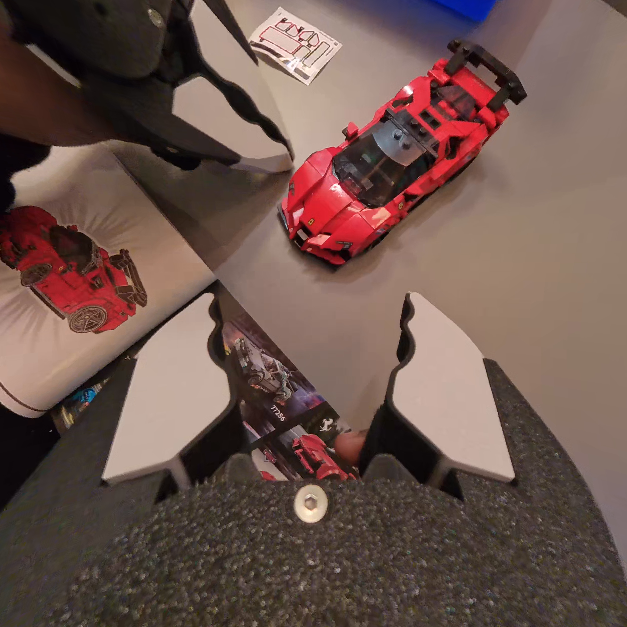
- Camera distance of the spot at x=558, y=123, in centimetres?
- 22.7 centimetres
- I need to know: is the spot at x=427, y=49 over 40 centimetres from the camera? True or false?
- false
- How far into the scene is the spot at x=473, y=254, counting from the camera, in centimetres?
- 20.4 centimetres
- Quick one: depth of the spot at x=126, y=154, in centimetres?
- 20.9 centimetres
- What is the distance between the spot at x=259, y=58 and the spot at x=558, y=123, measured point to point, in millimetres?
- 254 millimetres
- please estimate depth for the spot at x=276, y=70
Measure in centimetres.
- 22.9 centimetres
